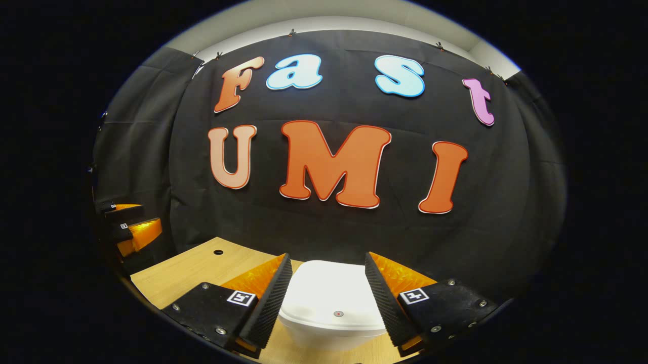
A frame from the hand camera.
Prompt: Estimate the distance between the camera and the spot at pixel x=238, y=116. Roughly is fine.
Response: 20 in

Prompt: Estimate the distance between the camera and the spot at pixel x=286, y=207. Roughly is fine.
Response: 22 in

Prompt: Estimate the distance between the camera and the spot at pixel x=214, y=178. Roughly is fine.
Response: 24 in

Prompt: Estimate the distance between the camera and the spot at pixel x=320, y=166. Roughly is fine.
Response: 19 in

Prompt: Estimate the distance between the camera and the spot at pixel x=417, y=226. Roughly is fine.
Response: 19 in

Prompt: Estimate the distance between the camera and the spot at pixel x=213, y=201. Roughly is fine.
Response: 25 in

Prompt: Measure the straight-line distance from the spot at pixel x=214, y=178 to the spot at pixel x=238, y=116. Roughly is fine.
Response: 13 in

